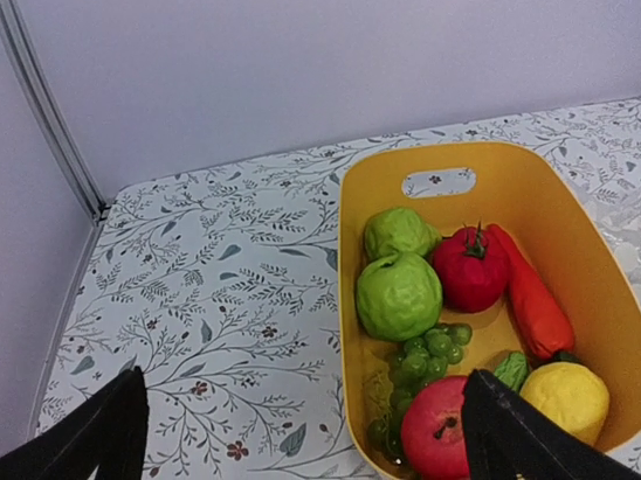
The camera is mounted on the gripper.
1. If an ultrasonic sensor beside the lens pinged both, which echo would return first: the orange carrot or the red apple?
The red apple
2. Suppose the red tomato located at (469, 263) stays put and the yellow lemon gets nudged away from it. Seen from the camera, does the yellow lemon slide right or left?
Right
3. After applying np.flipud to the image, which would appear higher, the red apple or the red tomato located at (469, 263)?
The red apple
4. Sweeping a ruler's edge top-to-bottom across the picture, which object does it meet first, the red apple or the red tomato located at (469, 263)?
The red tomato
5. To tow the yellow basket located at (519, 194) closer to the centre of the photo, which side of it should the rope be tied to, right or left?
Left
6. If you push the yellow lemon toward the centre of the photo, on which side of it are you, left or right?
Right
